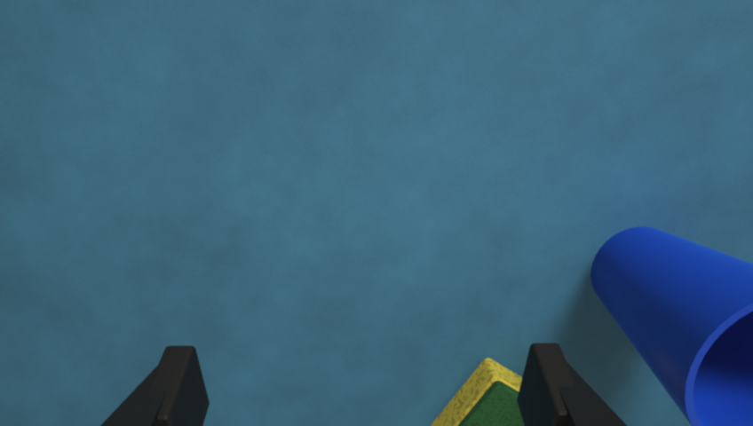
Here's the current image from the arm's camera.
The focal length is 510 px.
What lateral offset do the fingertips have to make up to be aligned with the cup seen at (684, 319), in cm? My estimate is 12.2 centimeters right.
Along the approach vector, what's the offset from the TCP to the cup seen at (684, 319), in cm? Roughly 6.4 centimeters ahead of the tips.
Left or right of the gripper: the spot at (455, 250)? Right, I think.
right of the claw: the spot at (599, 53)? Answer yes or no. yes
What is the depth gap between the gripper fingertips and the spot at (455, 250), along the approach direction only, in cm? 14.6 centimeters along the approach axis.
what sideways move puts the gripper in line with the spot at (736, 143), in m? Looks like 0.195 meters right.
